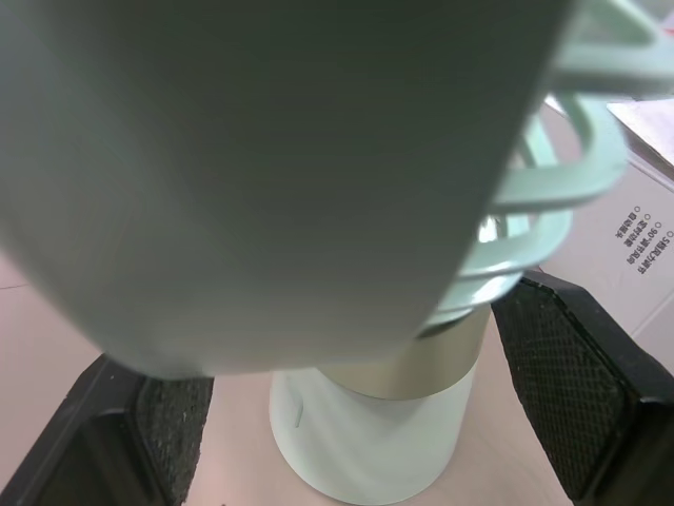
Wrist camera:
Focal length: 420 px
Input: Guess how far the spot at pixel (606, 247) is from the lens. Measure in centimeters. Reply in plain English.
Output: Its depth is about 21cm.
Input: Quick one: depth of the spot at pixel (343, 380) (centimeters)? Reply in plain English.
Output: 12cm.
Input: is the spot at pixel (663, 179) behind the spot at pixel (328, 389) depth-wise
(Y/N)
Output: Y.
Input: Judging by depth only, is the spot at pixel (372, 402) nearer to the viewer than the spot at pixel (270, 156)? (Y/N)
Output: N.
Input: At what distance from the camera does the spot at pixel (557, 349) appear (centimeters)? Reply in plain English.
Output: Somewhere near 7cm.
